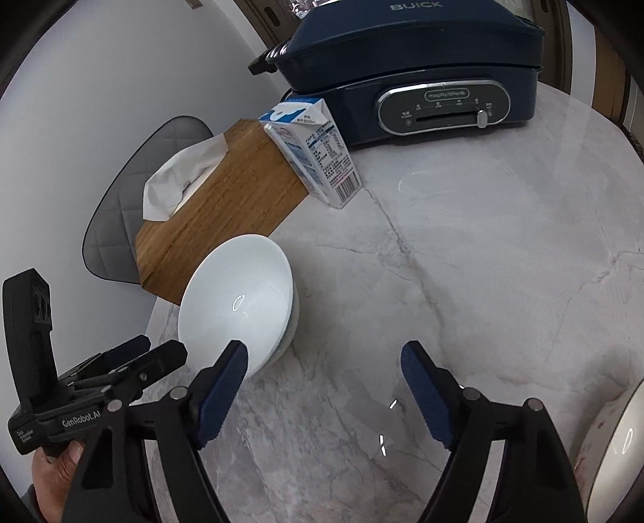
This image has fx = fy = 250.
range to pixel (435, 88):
16.1 cm
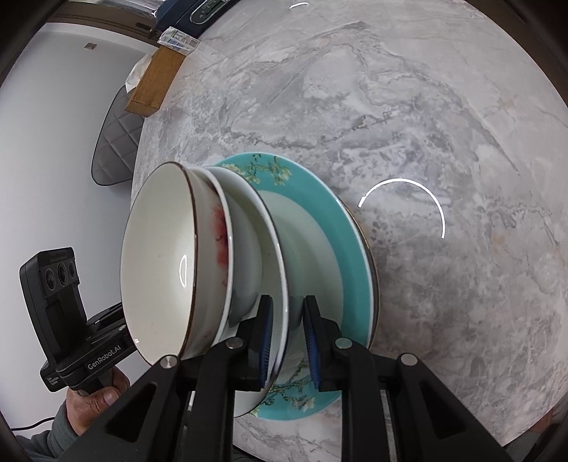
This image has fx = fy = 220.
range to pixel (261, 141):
20.2 cm
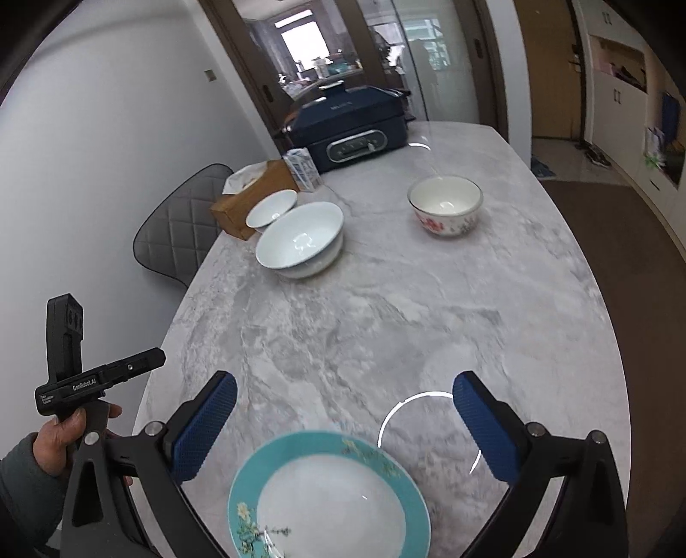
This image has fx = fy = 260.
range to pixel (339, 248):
41.3 cm
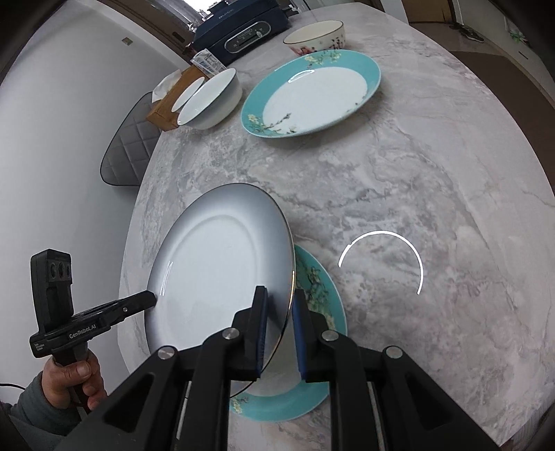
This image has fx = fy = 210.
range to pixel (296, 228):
21.2 cm
